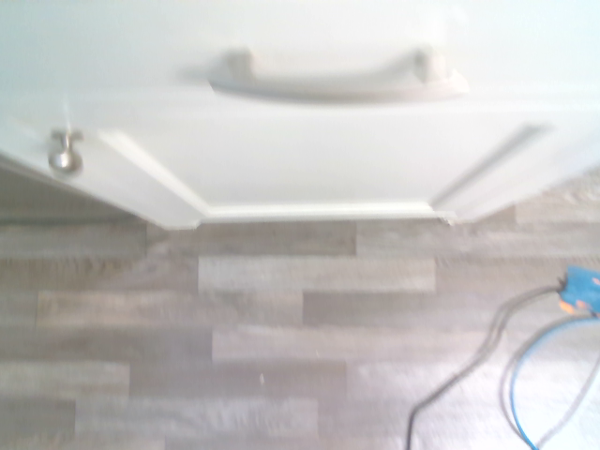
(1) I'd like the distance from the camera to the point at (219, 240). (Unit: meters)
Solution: Roughly 1.072 m
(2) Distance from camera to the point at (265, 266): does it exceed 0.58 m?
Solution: Yes
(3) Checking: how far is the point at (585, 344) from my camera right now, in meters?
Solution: Roughly 1.045 m
